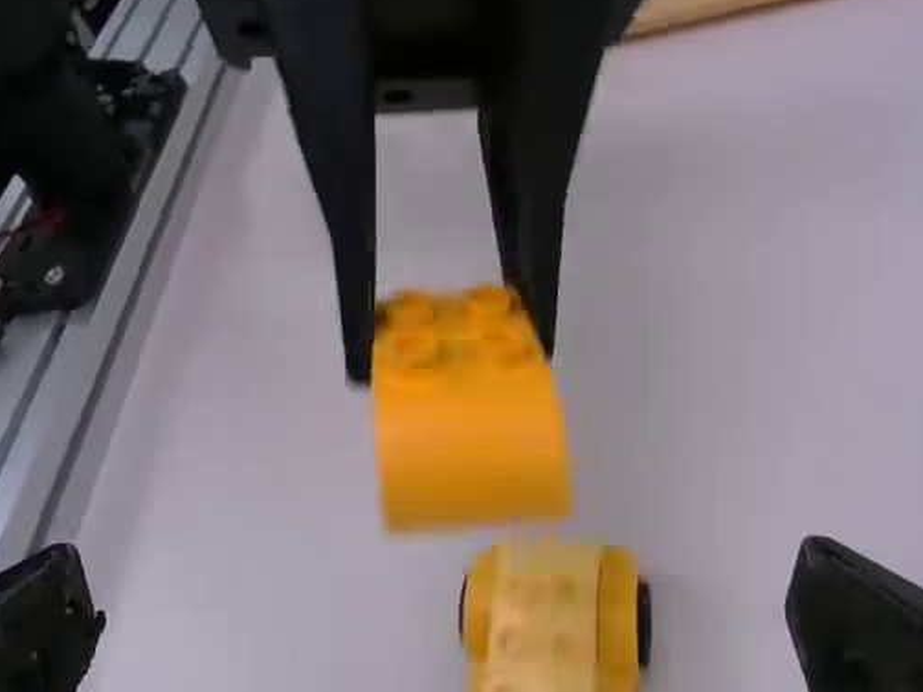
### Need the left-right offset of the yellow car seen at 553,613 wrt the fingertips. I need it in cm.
Roughly 3.4 centimetres right for the yellow car seen at 553,613.

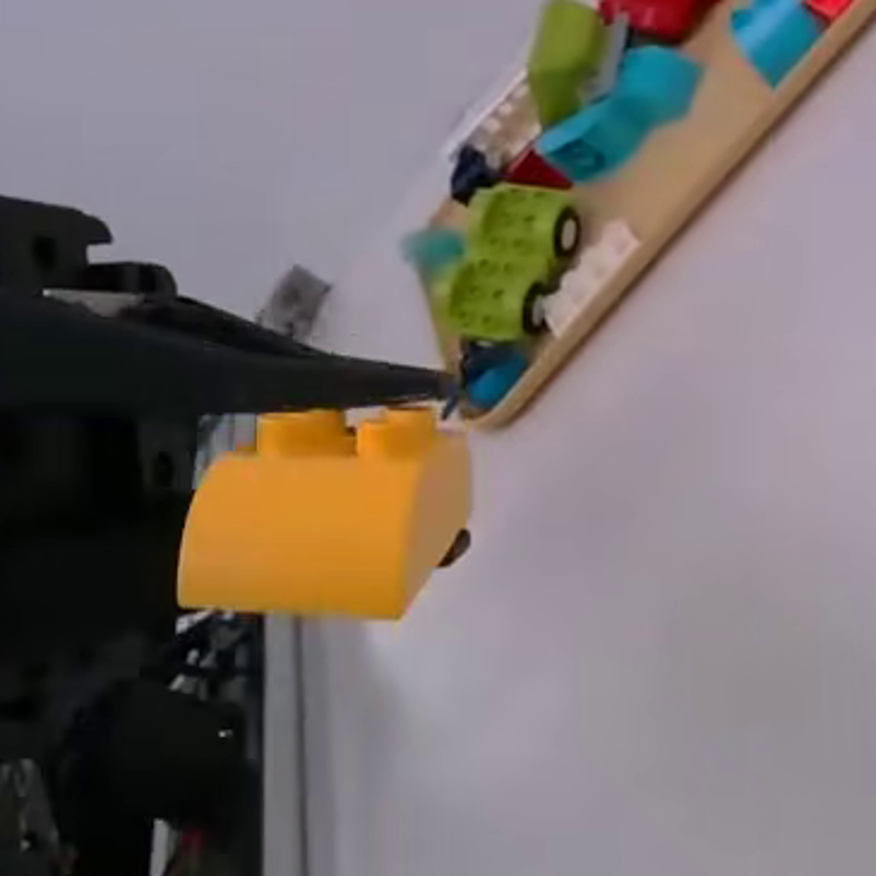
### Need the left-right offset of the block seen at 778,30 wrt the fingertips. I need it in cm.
Roughly 12.2 centimetres right for the block seen at 778,30.

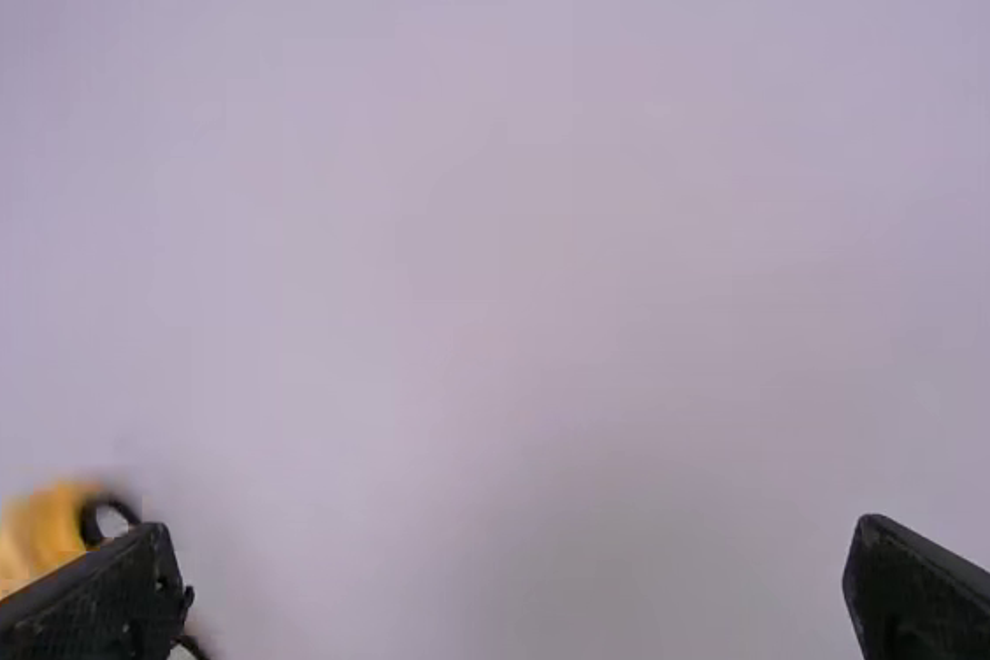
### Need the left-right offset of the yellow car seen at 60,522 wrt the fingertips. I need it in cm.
Roughly 14.1 centimetres left for the yellow car seen at 60,522.

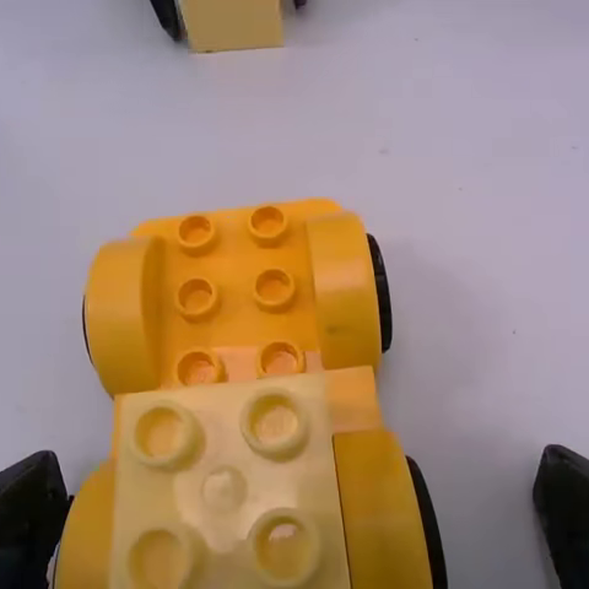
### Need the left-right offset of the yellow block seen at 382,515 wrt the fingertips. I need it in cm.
Roughly 1.2 centimetres right for the yellow block seen at 382,515.

